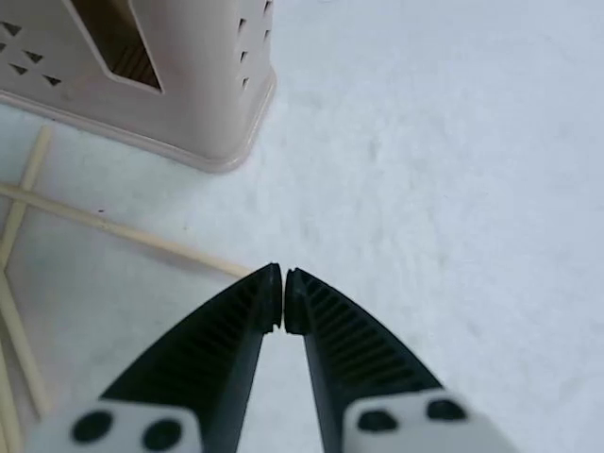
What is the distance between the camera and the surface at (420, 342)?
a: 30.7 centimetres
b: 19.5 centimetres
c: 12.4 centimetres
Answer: b
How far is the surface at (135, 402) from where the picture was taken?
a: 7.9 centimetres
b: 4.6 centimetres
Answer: a
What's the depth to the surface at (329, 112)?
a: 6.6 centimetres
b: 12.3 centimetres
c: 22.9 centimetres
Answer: c
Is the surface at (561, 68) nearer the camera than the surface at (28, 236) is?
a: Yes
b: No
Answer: b
